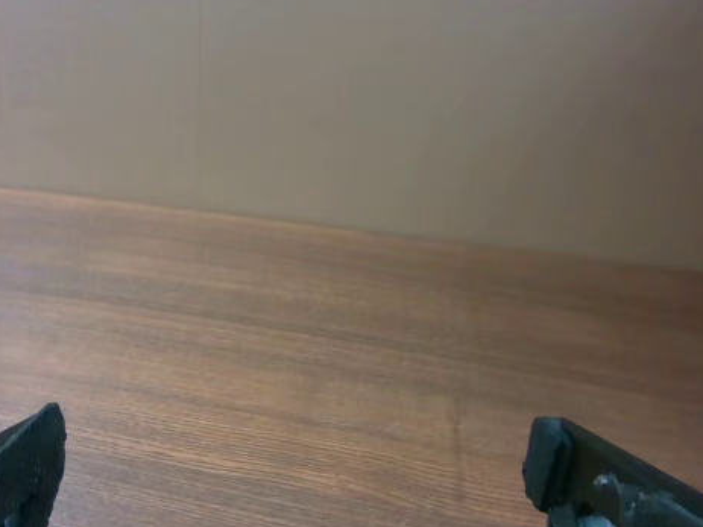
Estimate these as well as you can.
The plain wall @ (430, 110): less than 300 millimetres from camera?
No
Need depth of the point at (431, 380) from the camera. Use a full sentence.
The point at (431, 380) lies at roughly 391 millimetres from the camera.
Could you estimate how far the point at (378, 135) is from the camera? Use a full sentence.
The distance between the lens and the point at (378, 135) is 589 millimetres.
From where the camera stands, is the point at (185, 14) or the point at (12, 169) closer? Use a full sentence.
Weighing the point at (185, 14) against the point at (12, 169) for camera distance, the nearer is the point at (185, 14).
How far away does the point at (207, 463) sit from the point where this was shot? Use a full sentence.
The point at (207, 463) is at a depth of 291 millimetres.
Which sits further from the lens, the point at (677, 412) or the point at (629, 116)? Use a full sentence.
Checking the point at (629, 116) against the point at (677, 412), the farther from the camera turns out to be the point at (629, 116).
